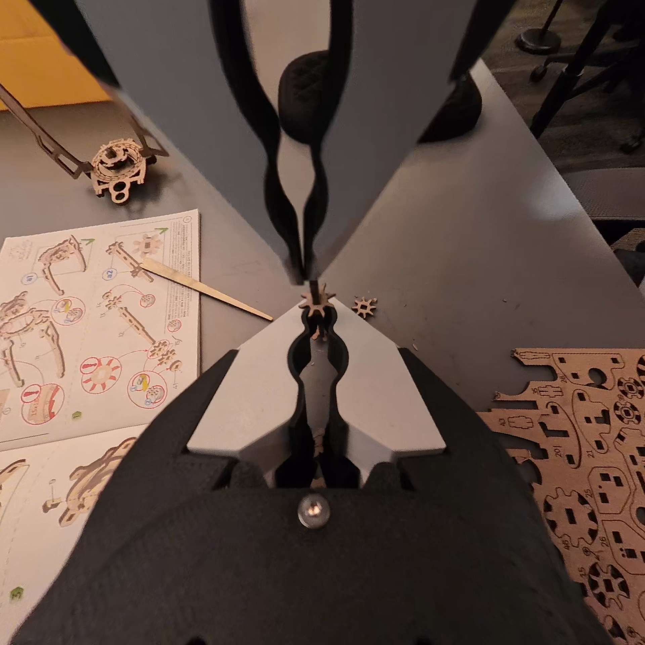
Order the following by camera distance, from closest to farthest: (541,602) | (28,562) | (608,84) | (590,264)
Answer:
(541,602) → (28,562) → (590,264) → (608,84)

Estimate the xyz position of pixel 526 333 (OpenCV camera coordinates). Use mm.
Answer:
(126, 7, 167)

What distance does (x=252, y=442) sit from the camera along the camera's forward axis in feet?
0.22

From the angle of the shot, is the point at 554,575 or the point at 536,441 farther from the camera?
the point at 536,441

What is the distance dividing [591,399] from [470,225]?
133mm

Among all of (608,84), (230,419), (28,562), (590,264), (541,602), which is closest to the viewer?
(541,602)

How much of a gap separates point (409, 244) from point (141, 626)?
207mm

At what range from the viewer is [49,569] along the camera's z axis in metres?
0.11

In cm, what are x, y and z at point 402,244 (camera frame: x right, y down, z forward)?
(5.8, -5.7, 19.7)

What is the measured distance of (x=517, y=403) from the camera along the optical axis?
150 mm

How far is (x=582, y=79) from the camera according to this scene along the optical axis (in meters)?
1.41

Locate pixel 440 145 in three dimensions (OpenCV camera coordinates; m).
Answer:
(0.105, -0.157, 0.240)

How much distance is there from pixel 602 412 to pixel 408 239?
150 millimetres

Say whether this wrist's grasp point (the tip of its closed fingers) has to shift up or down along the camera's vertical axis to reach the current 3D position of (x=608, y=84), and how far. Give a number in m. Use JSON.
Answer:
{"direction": "up", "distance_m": 1.185}

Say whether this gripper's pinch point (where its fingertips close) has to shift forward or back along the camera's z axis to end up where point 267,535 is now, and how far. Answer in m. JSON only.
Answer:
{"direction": "back", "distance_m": 0.106}

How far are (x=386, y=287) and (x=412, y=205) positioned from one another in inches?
3.10

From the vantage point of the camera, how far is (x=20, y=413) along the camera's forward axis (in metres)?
0.15

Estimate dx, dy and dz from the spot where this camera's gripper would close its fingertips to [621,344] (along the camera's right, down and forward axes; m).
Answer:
(0.181, 0.027, 0.010)

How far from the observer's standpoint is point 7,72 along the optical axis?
24.2 cm

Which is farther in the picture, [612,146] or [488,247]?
[612,146]

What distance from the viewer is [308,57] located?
0.873 ft

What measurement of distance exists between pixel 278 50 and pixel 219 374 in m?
0.40

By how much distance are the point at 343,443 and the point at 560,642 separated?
4.6 centimetres

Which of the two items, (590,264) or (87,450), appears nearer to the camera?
(87,450)

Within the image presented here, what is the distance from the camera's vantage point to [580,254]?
0.624ft

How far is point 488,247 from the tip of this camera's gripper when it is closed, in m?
0.13

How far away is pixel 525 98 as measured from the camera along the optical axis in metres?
1.40
